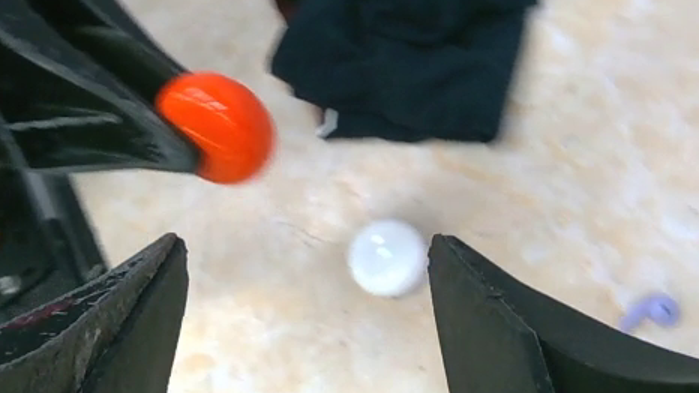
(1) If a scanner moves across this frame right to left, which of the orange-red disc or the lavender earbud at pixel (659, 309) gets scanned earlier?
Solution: The lavender earbud.
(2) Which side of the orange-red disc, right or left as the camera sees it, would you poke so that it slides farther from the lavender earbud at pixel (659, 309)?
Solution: Right.
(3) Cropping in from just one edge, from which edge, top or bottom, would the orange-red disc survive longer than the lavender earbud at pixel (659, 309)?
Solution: Bottom.
